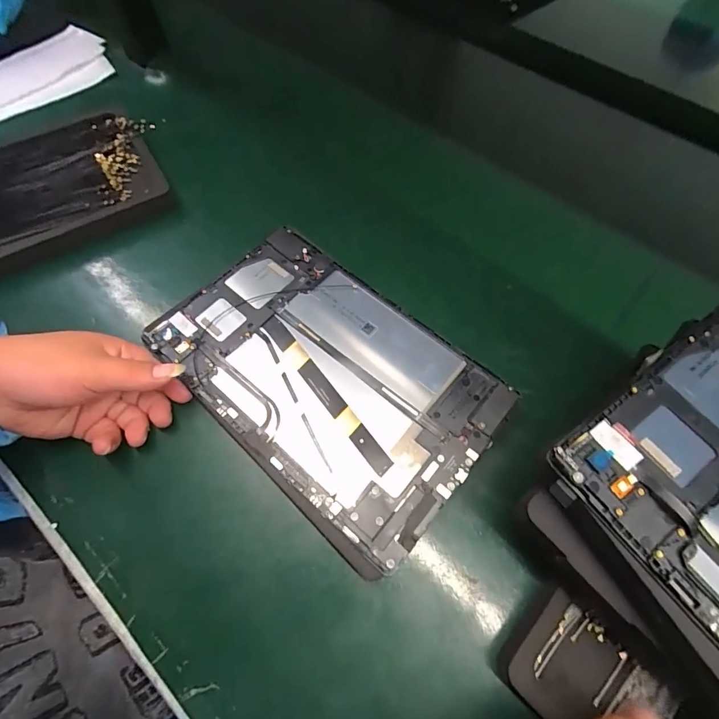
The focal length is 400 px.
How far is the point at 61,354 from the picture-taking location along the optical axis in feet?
0.831

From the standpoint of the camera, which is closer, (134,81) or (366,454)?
(366,454)

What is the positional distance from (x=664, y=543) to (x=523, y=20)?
2.079 ft

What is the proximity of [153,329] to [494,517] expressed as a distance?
0.283 meters

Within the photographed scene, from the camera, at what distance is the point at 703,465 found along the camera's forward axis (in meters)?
0.189

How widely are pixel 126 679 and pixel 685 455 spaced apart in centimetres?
33.4

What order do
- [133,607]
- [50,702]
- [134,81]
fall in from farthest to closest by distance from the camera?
[134,81]
[133,607]
[50,702]

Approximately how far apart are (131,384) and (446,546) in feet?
0.768

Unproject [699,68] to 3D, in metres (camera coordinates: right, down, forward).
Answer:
(0.774, -0.662, 0.918)

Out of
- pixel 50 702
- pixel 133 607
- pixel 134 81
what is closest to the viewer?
pixel 50 702

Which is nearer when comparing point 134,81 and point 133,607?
point 133,607

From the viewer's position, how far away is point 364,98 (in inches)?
17.67

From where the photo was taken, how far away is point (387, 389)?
11.33 inches

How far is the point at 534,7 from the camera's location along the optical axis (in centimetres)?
52.2

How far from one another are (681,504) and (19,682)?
32.0cm

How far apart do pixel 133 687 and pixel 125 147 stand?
461 millimetres

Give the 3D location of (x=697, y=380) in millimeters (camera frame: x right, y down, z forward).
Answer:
(173, 11, 206)

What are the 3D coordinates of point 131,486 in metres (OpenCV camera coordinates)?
(-0.161, 0.090, 0.285)

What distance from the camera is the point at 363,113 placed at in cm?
43.7

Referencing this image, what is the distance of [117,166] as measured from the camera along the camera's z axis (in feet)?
1.332

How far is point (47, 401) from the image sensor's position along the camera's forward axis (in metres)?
0.251

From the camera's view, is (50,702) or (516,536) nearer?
(50,702)

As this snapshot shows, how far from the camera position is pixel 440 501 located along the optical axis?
0.254 metres
